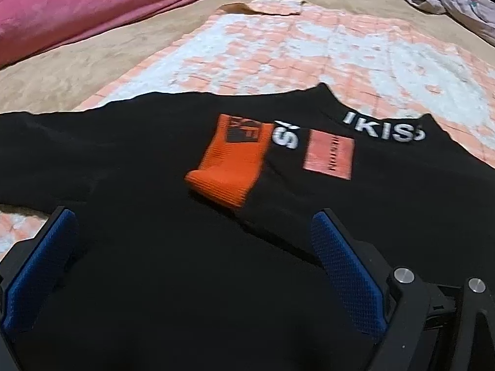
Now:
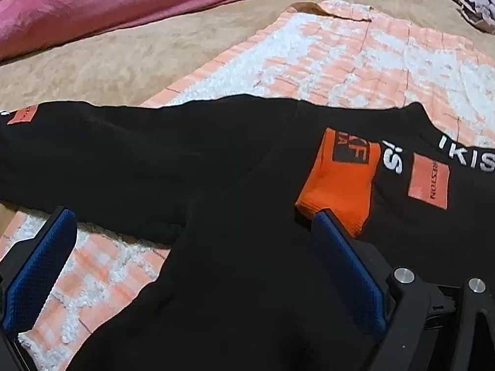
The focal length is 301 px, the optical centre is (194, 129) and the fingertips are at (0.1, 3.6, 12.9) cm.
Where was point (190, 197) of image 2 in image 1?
[93, 178]
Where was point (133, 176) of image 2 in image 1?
[56, 167]
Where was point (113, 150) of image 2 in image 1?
[44, 148]
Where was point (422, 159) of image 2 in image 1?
[321, 134]
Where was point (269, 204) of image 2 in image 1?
[163, 182]
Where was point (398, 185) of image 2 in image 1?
[292, 159]
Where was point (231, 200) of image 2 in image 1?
[130, 180]
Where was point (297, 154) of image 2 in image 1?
[193, 139]
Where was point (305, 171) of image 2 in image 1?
[200, 153]
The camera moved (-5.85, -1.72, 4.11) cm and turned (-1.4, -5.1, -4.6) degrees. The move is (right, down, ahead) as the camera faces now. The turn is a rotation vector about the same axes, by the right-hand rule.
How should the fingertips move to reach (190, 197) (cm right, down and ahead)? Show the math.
Match in image 1: (93, 178)
Lens distortion: small
Without the rotation = (93, 178) rotated by (1.4, 5.1, 4.6) degrees = (119, 162)
Shift in x = 119 − 190 = -71 px
Pixels from centre = 119 − 194 = -75 px
Depth = (focal length × move right − pixels from centre × move ahead) ÷ shift = (301 × (-5.85) − (-75) × 4.11) ÷ (-71) = (-1760.85 − (-308.25)) ÷ (-71) = -1452.6 ÷ (-71) = 20.5 cm
Right of the camera = (x − centre x) × depth ÷ focal length = (190 − 194) × 20.5 ÷ 301 = -0.3 cm
Down from the camera = (y − centre y) × depth ÷ focal length = (197 − 129) × 20.5 ÷ 301 = 4.6 cm
Offset = (right, down, depth) − fingertips = (-0.3, 4.6, 20.5) − (0.1, 3.6, 12.9) = (-0.4, 1.0, 7.6) cm
Is that point where the fingertips would close? no
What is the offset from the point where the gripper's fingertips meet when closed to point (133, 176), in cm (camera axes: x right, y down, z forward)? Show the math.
Match in image 1: (56, 167)
Lens distortion: too large to triangulate
Depth ≈ 22.9 cm
Right of the camera ≈ -4.8 cm
Down from the camera ≈ 3.7 cm
Offset = (right, down, depth) − fingertips = (-4.8, 3.7, 22.9) − (0.1, 3.6, 12.9) = (-4.9, 0.1, 10.0) cm
Is that point where the fingertips would close? no
